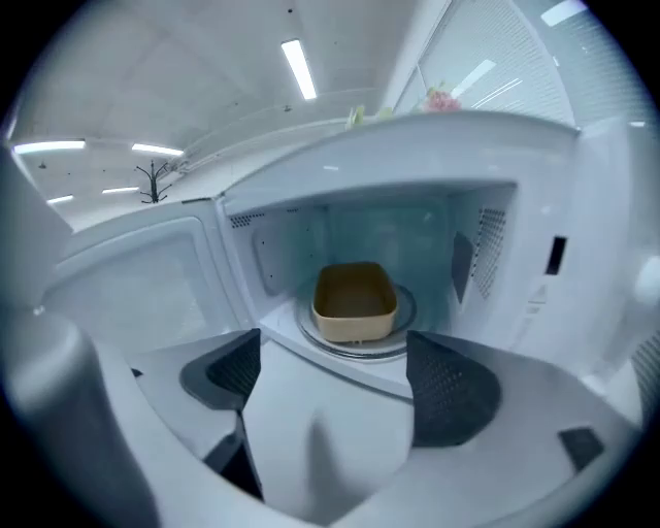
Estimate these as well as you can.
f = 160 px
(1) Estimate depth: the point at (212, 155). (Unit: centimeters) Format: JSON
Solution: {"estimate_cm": 326}
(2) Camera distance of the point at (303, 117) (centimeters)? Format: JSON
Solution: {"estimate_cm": 292}
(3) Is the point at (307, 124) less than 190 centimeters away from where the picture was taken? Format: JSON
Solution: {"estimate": false}
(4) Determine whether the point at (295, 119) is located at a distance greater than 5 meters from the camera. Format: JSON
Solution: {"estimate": false}
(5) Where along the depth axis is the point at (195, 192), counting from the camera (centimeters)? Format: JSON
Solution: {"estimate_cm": 404}
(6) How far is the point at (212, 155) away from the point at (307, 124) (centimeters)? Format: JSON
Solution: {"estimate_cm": 281}
